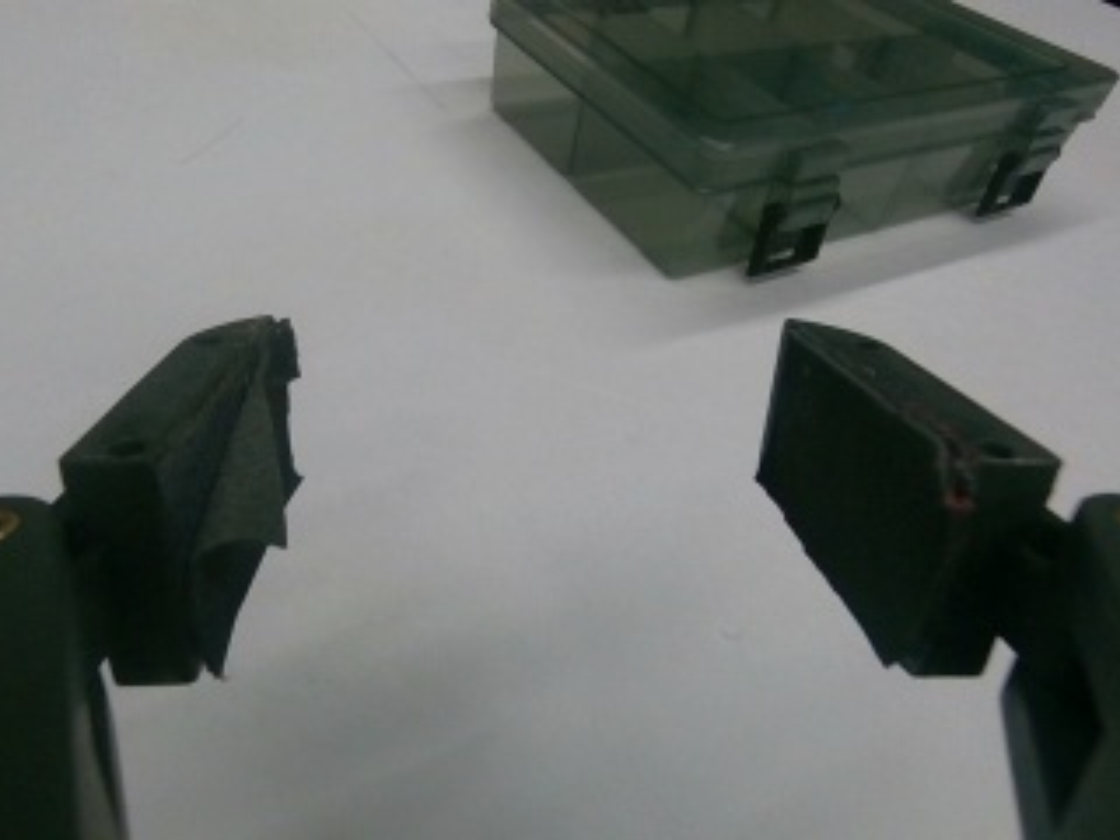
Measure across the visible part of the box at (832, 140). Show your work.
Physical size ≈ 19.6 cm
Edges: (526, 140), (1065, 140)
Apparent size = 1065 - 526 = 539 px
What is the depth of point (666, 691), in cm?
14.5
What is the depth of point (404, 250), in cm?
23.5
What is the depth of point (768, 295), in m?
0.240
